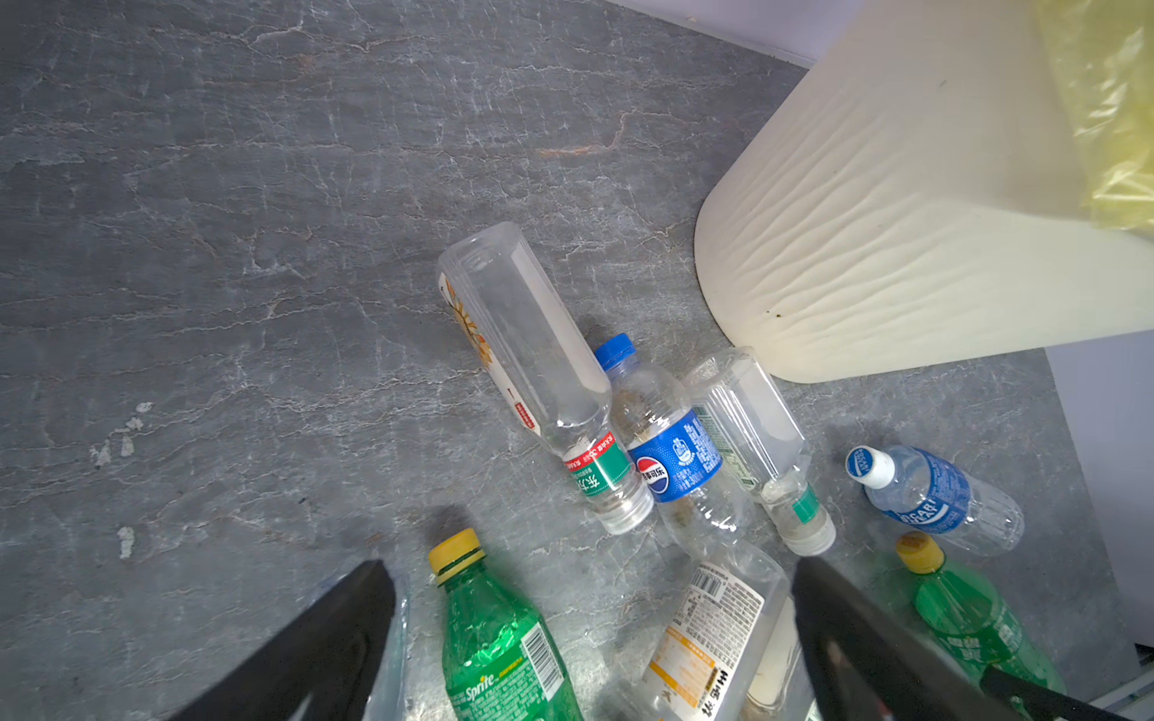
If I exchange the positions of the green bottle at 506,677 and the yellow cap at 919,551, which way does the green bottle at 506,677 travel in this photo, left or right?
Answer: right
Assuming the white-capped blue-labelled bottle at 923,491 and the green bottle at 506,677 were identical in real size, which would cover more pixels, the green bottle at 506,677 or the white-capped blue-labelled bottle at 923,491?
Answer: the green bottle
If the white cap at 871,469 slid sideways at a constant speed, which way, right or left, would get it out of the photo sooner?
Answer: right
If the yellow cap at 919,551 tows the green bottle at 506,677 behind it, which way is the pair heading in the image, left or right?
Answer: right
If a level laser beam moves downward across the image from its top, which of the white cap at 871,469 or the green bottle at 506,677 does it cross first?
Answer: the white cap
